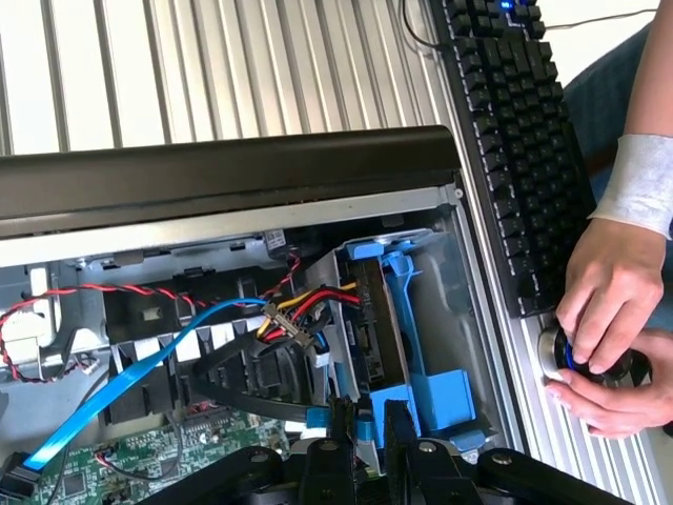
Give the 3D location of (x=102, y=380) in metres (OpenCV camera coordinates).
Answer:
(-0.154, 0.081, 0.270)

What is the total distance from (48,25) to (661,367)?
0.594m

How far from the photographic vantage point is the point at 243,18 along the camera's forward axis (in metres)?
0.391

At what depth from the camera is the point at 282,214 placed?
188 mm

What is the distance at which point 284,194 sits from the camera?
191 millimetres

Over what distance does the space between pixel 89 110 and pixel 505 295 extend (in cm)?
40.6

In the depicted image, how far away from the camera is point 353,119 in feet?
1.322

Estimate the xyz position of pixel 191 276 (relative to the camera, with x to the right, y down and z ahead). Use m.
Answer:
(-0.082, 0.011, 0.235)

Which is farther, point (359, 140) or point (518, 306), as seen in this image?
point (518, 306)

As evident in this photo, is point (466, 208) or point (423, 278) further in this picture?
point (423, 278)

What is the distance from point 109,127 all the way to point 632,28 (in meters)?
0.860

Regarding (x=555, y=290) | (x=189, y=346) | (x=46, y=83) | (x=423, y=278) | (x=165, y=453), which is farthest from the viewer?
(x=555, y=290)

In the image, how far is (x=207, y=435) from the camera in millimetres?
298

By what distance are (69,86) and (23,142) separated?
59 mm

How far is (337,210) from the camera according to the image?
0.196m

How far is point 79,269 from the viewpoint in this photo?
0.728ft

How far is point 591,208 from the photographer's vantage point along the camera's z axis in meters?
0.423

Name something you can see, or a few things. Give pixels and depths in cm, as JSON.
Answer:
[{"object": "keyboard", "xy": [515, 147], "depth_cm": 40.6}]
